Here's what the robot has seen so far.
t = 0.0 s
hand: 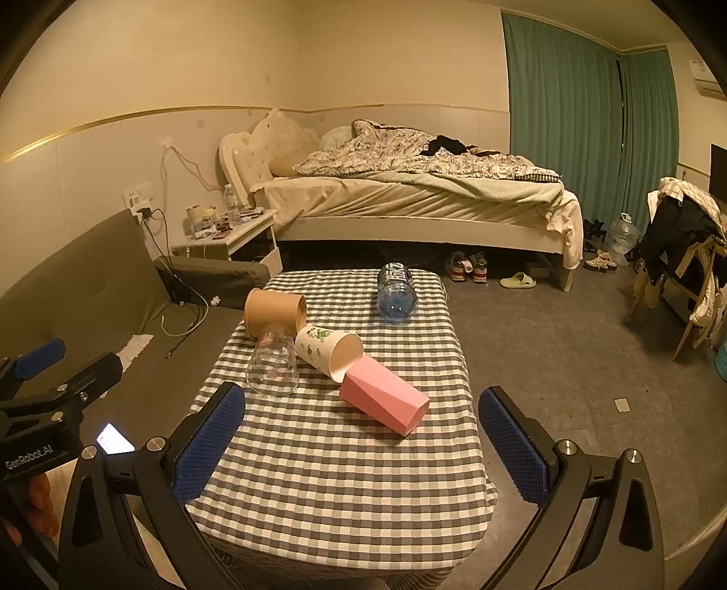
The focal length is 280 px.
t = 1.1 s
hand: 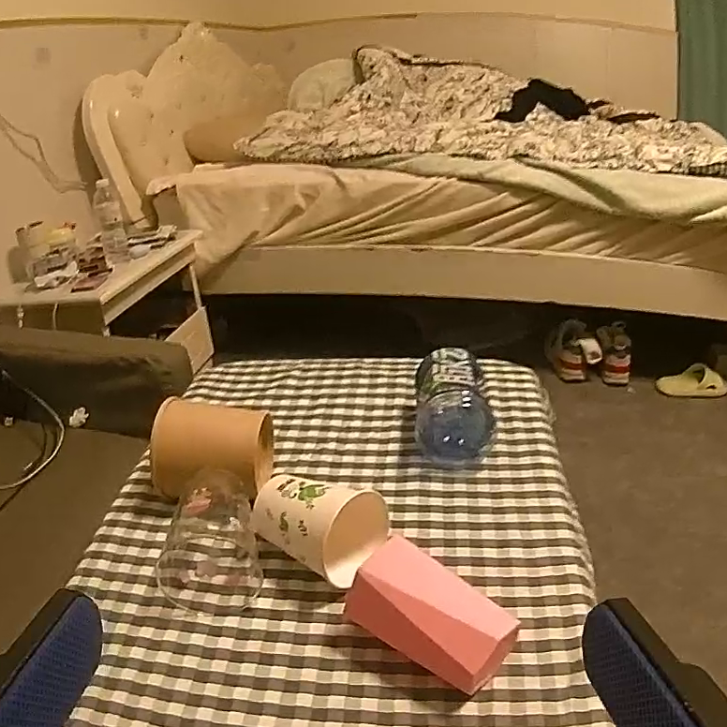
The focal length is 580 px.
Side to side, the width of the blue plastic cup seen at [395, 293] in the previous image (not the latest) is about 0.07 m.
